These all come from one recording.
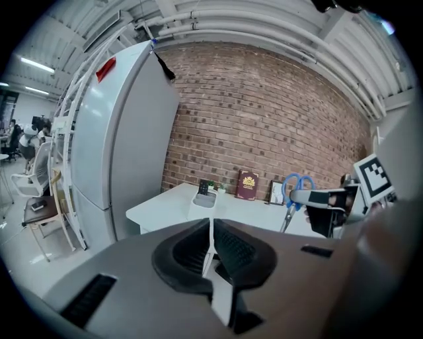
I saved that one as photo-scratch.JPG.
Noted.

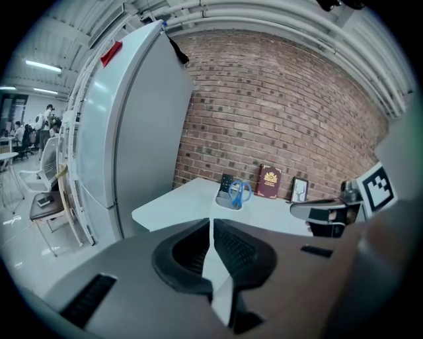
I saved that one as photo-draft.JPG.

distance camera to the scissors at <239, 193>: 29.9 centimeters
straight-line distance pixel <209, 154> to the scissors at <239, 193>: 53.8 centimeters
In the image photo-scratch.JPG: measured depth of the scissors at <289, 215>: 16.8 centimeters
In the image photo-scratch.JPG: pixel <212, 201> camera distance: 41.3 centimeters
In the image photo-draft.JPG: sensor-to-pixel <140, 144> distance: 40.6 centimeters
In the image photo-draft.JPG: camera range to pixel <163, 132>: 53.9 centimeters
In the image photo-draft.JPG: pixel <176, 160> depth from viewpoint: 77.4 centimeters
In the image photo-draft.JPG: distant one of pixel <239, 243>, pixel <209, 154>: pixel <209, 154>
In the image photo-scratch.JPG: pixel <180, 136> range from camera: 87.1 centimeters
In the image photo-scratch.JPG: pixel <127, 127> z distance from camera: 37.8 centimeters
